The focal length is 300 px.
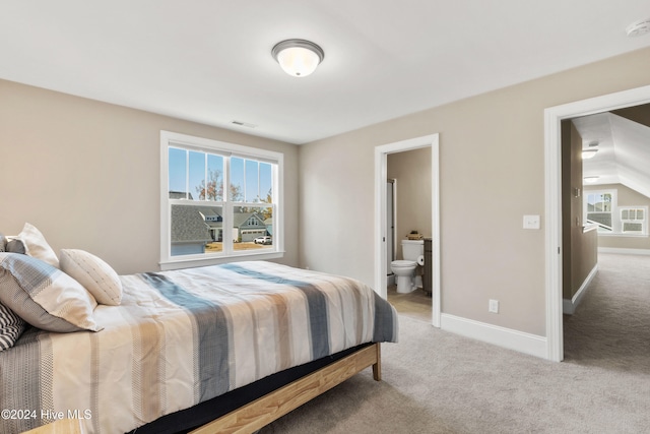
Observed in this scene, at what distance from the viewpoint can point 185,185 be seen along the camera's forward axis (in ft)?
12.5

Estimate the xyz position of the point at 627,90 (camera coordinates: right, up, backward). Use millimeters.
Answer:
(2301, 959, -2250)

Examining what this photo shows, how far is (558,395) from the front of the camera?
2.02 meters

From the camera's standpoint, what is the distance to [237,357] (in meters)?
1.50

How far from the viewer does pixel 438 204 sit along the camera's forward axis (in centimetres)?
332

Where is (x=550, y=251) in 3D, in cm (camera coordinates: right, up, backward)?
(197, -30, -257)

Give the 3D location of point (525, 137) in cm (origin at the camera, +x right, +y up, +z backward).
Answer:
(185, 73, -273)

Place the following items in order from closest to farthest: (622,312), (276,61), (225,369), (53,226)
(225,369), (276,61), (53,226), (622,312)

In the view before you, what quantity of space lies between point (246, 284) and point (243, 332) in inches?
23.9

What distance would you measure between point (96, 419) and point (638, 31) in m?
3.63

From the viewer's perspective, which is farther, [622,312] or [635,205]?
[635,205]

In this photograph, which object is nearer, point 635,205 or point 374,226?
point 374,226

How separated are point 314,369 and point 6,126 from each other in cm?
339

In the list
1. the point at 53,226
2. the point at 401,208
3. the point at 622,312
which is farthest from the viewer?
the point at 401,208

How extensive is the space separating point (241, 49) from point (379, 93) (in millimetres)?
1408

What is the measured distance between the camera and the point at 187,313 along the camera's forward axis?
4.83 ft

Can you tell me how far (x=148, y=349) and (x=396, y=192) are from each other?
192 inches

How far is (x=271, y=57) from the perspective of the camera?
2.30 meters

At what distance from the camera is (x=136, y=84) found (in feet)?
9.03

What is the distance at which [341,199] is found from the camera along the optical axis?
436 centimetres

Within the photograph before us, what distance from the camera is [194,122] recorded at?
3.79m

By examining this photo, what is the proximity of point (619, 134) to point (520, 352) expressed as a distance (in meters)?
3.78

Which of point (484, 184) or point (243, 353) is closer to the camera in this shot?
point (243, 353)
